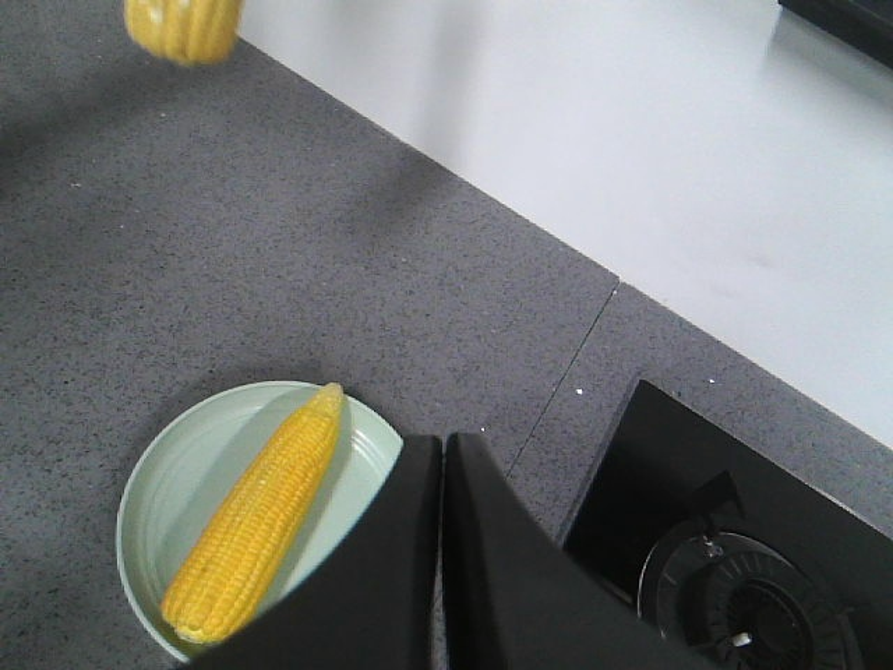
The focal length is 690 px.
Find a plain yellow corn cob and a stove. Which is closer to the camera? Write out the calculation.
Plain yellow corn cob: pixel (218, 586), depth: about 39.8 cm
Stove: pixel (745, 566), depth: about 50.4 cm
Depths: 39.8 < 50.4
Answer: plain yellow corn cob
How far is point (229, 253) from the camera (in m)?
0.579
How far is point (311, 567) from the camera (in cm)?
44.8
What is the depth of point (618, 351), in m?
0.643
